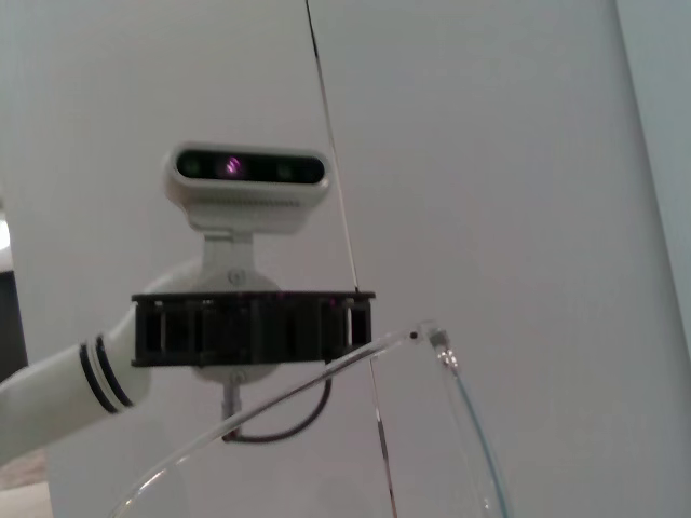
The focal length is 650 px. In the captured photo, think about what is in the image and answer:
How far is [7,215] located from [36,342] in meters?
0.152

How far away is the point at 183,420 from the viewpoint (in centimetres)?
76.2

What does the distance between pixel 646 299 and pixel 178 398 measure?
0.562m

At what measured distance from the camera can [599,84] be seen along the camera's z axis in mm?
787

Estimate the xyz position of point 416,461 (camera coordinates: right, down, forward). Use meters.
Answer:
(0.075, 0.237, 0.775)

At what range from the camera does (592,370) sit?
781 mm

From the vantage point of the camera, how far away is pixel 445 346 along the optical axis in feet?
2.554

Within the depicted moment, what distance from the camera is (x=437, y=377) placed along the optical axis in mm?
778

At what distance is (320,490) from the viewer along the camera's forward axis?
770 mm

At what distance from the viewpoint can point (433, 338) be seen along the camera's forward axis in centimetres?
77.9

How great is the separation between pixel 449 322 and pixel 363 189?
189 mm

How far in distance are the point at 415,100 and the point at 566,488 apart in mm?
493

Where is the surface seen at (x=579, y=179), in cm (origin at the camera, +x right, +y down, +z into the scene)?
(27.0, -9.7, 78.5)

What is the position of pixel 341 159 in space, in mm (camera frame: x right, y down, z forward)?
(-13, -121, 780)

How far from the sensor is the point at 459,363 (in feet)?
2.555

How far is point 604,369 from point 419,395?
8.69 inches

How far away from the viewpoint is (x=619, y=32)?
2.589ft

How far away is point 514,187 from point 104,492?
594 millimetres
